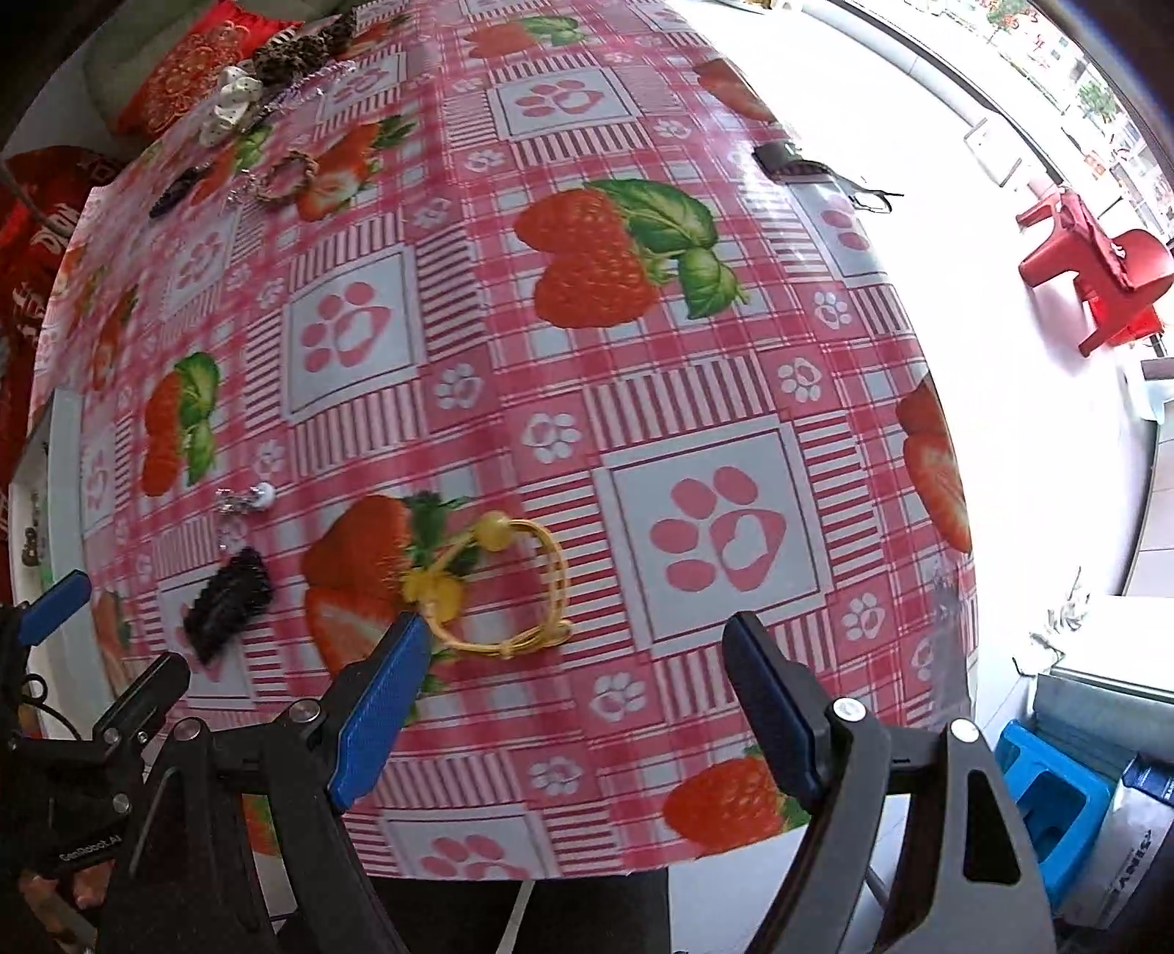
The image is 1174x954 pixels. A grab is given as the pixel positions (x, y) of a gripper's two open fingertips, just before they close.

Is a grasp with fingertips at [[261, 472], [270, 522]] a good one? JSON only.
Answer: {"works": true}

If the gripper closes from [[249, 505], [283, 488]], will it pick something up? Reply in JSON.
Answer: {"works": false, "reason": "slips"}

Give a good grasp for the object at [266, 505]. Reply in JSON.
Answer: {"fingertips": [[261, 454], [268, 542]]}

